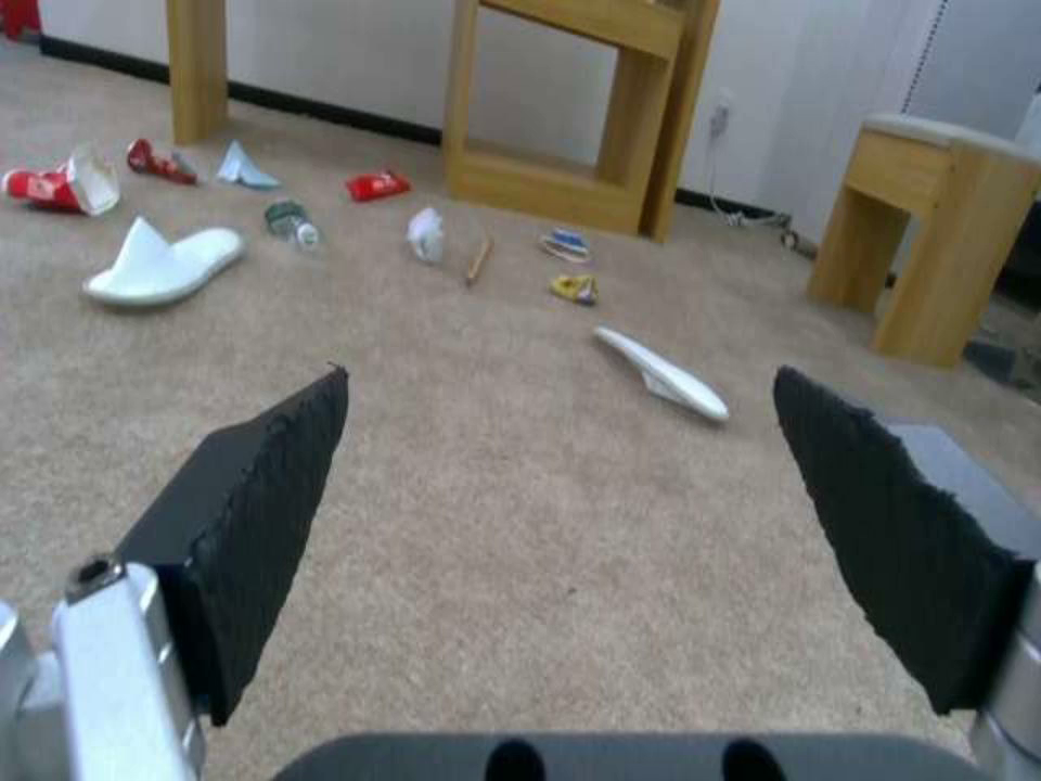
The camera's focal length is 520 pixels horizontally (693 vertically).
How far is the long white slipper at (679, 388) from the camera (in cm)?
88.3
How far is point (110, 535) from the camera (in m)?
0.426
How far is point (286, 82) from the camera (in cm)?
183.0
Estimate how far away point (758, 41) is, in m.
2.145
